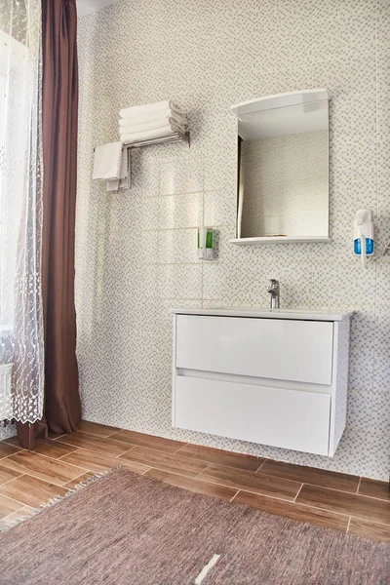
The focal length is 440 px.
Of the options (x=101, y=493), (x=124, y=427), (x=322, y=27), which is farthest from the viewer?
(x=124, y=427)

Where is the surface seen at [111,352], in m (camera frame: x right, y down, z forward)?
(-0.53, 0.38, 2.79)

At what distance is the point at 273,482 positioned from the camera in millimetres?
2027

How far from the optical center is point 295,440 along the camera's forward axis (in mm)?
1800

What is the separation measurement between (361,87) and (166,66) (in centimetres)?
117

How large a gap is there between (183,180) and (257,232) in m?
0.58

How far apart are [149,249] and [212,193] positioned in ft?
1.68

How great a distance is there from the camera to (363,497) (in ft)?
6.19

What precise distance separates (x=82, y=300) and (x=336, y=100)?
191 centimetres

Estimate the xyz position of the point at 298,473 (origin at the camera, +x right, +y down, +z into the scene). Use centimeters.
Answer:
(51, 88, 213)

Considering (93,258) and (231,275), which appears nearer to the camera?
(231,275)

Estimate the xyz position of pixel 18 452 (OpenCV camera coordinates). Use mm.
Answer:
(-934, 847, 2316)

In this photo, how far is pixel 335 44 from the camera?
217 cm

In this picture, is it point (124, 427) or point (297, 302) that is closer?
point (297, 302)

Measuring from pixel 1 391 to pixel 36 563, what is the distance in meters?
1.08

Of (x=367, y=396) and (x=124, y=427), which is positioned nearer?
(x=367, y=396)

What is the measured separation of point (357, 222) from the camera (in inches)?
78.9

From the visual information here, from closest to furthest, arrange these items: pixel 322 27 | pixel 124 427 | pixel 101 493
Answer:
pixel 101 493
pixel 322 27
pixel 124 427

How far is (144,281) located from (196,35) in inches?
57.8

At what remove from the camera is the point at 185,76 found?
2580mm

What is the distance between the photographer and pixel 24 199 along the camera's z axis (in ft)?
7.37

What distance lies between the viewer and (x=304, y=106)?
219cm

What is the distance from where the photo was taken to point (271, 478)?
2.07m
